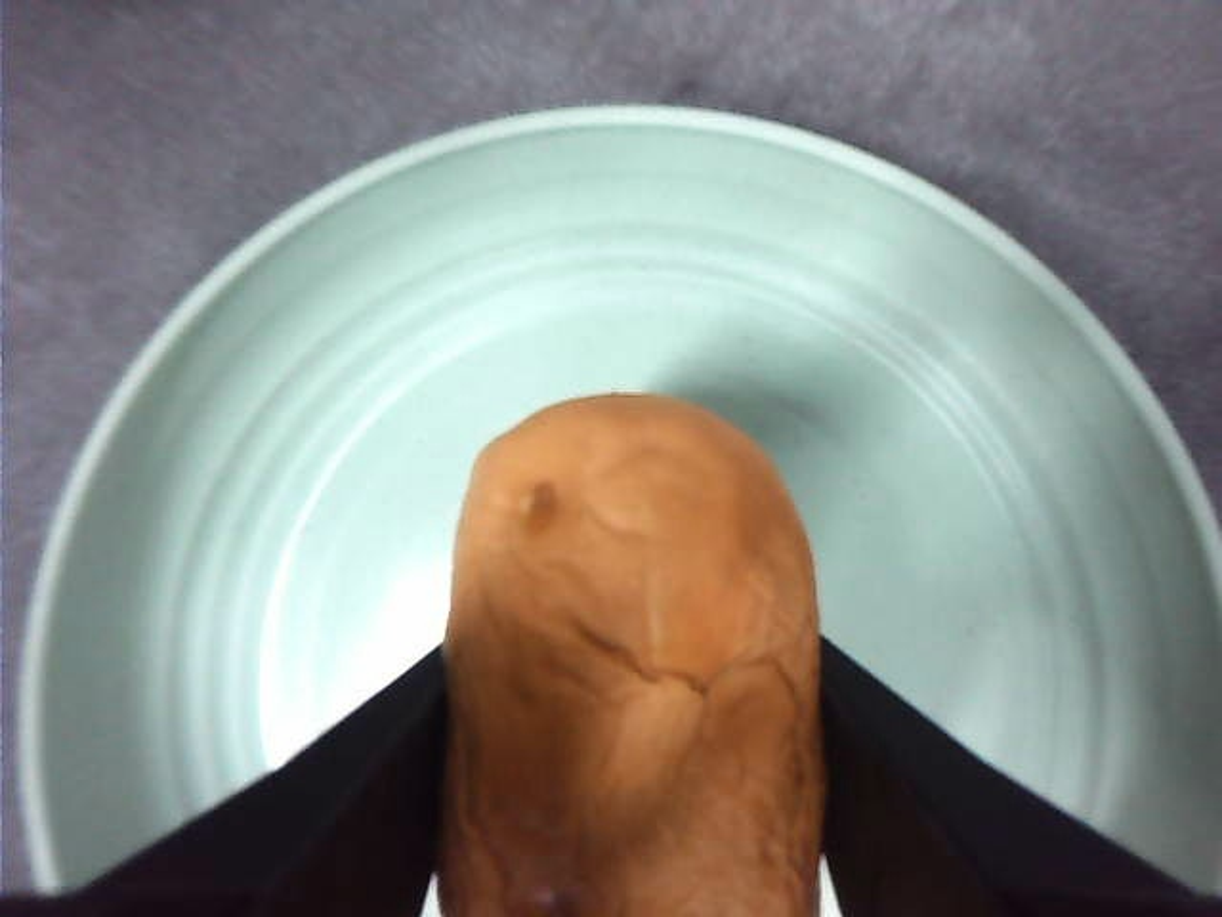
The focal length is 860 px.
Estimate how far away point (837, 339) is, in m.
0.16
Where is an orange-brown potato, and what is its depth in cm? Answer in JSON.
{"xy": [634, 765], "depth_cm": 9.4}
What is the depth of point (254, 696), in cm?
16.6
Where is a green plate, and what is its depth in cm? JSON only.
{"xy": [995, 486], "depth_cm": 15.3}
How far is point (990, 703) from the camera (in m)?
0.15
